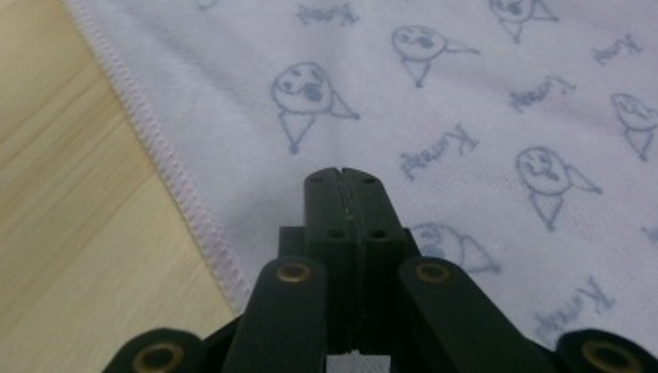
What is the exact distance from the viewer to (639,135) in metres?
0.177

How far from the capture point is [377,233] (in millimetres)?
80

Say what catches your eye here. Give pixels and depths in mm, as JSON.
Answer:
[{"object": "stitched hem", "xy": [149, 127], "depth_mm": 110}]

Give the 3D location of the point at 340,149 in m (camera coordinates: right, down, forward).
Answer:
(0.003, -0.012, 0.133)

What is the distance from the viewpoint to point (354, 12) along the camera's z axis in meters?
0.167

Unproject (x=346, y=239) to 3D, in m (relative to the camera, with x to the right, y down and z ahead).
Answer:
(0.003, 0.010, 0.078)

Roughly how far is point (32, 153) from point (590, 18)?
0.768 feet

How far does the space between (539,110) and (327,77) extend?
88 mm

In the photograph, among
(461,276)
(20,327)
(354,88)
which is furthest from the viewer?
(354,88)

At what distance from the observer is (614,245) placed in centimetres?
14.6

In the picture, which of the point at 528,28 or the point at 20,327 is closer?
the point at 20,327

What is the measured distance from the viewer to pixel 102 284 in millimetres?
110

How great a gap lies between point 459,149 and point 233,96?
0.254ft

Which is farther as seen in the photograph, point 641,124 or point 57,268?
point 641,124

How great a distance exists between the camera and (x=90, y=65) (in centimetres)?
12.6

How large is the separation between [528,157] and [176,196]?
0.122m

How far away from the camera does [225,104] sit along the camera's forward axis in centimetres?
12.3

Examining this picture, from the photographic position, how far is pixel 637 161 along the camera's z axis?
17.2 centimetres
